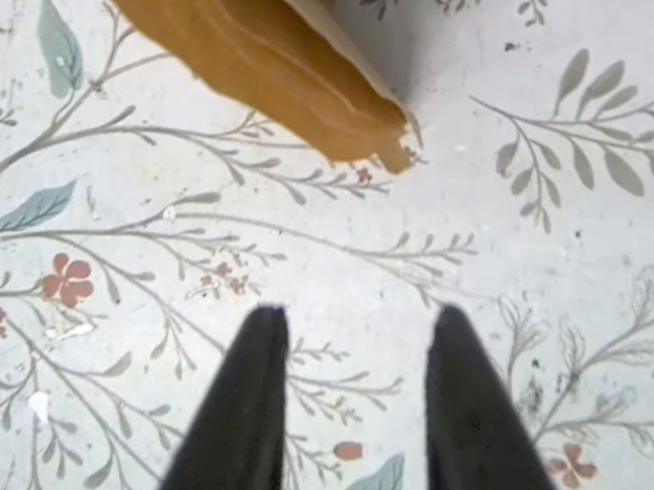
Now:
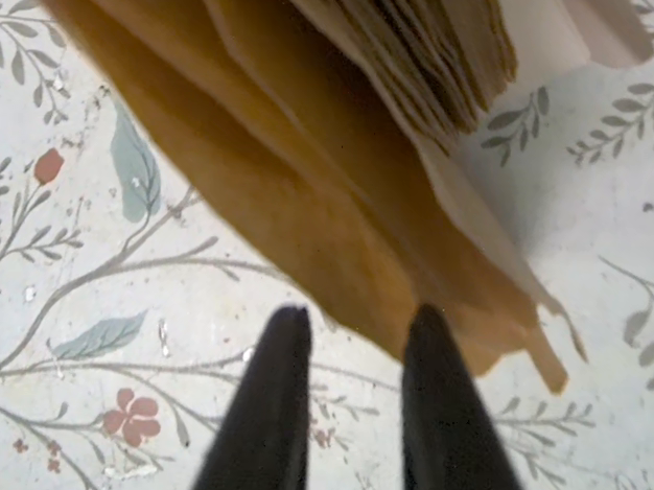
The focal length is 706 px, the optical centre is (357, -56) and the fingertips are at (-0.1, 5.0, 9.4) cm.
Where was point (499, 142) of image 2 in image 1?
out of view
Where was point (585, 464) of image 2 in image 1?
[471, 290]
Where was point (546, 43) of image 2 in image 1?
out of view
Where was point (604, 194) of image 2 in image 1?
[470, 38]
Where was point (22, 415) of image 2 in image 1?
out of view
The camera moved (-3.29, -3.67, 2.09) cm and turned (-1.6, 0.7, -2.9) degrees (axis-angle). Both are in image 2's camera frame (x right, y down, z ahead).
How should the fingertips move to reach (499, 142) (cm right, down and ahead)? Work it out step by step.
Same point in image 1: out of view, so can't triangulate
Estimated depth ≈ 17.3 cm
Right of the camera ≈ 3.5 cm
Down from the camera ≈ 4.6 cm
From the fingertips = (right, down, depth) − fingertips = (3.5, 4.6, 17.3) − (-0.1, 5.0, 9.4) = (3.6, -0.4, 7.9) cm
Between the fingers? no
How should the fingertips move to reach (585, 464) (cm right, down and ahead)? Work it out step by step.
Same point in image 1: (471, 290)
Lens distortion: small
Corrected for the turn = (471, 290) rotated by (1.6, -0.7, 2.9) degrees = (444, 270)
Disparity in y = 270 − 464 = -194 px
Pixels from centre = 270 − (-56) = 326 px
Depth = (focal length × move down − pixels from centre × move ahead) / disparity = (706 × (-3.67) − 326 × 2.09) / (-194) = (-2591.02 − 681.34) / (-194) = -3272.36 / (-194) = 16.9 cm
Right of the camera ≈ 5.5 cm
Down from the camera ≈ 11.7 cm
From the fingertips = (right, down, depth) − fingertips = (5.5, 11.7, 16.9) − (-0.1, 5.0, 9.4) = (5.6, 6.7, 7.5) cm
Between the fingers? no
